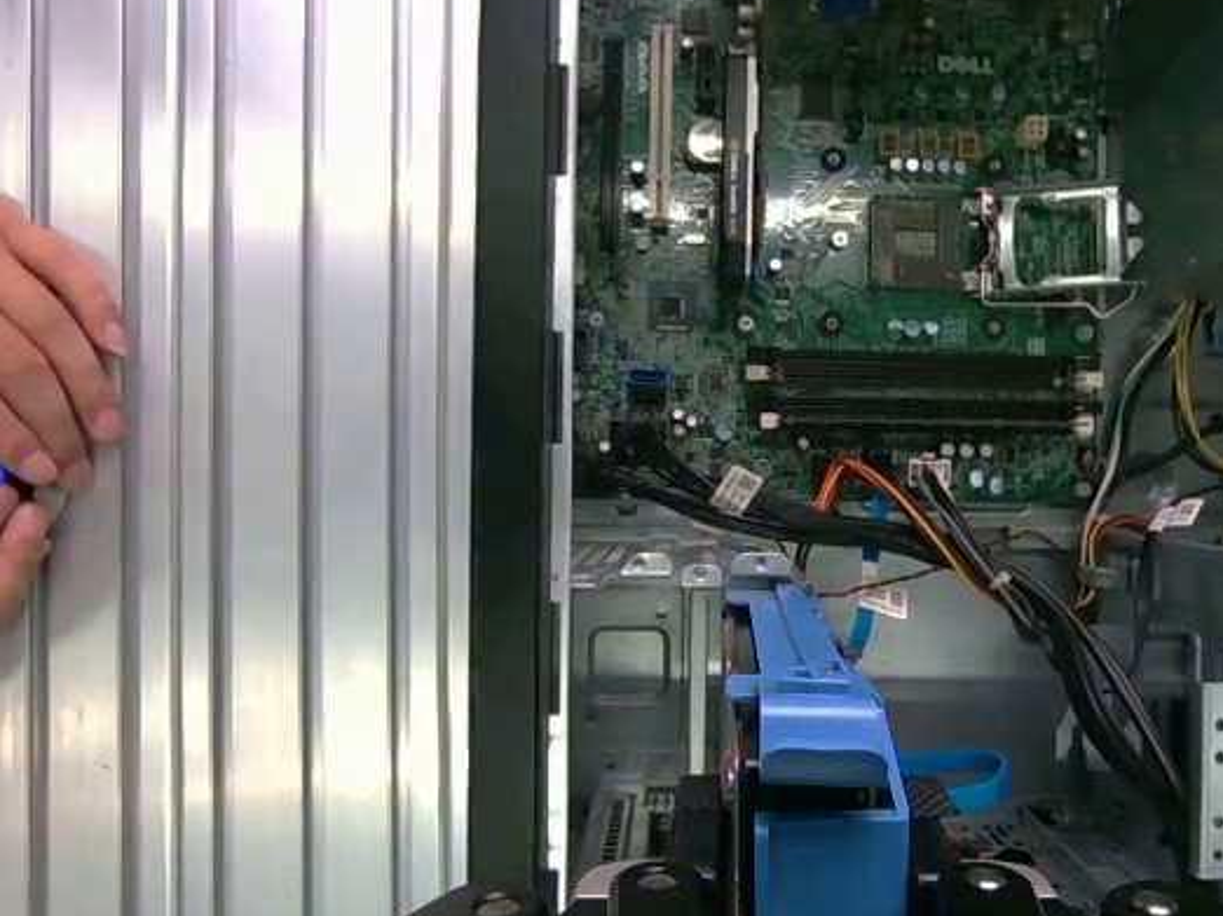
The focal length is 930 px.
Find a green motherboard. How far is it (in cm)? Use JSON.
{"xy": [809, 343], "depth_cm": 42.3}
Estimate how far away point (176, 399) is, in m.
0.421
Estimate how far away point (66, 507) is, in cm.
41.7
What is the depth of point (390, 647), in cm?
42.5
